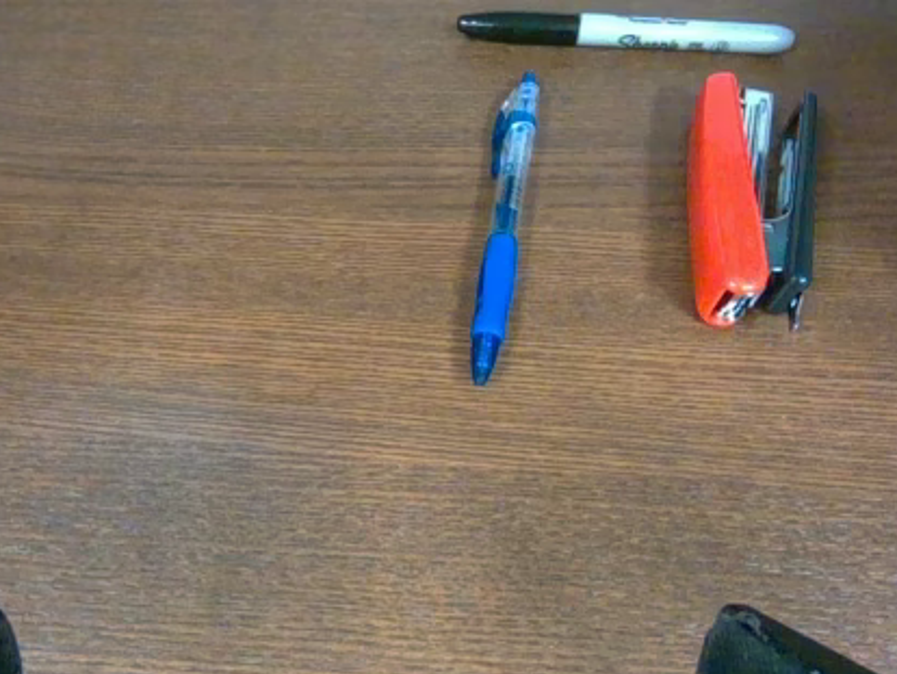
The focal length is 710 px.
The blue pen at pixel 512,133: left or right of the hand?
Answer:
The side of the gripper that the blue pen at pixel 512,133 is on is the right.
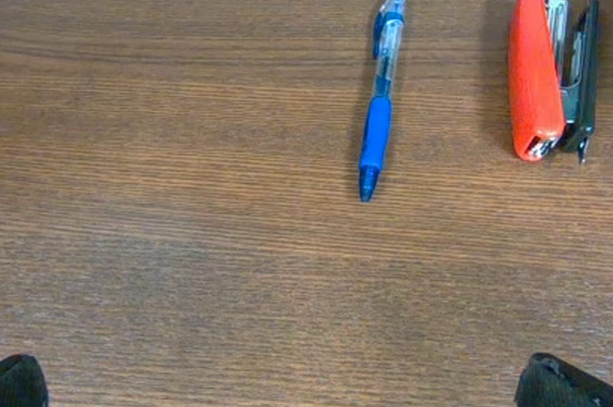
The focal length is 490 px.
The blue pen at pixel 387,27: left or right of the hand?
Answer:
The side of the gripper that the blue pen at pixel 387,27 is on is the right.
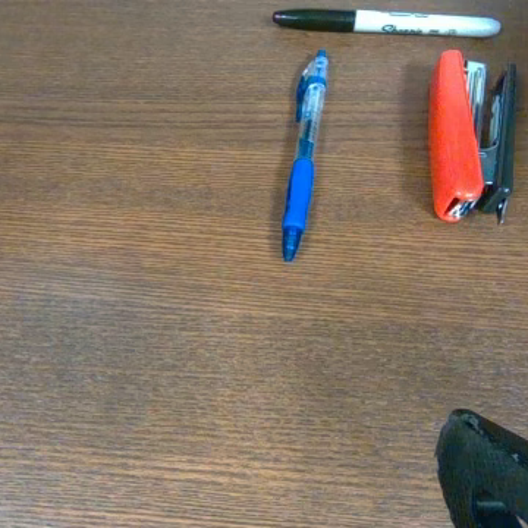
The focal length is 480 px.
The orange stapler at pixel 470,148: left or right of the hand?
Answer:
The side of the gripper that the orange stapler at pixel 470,148 is on is the right.
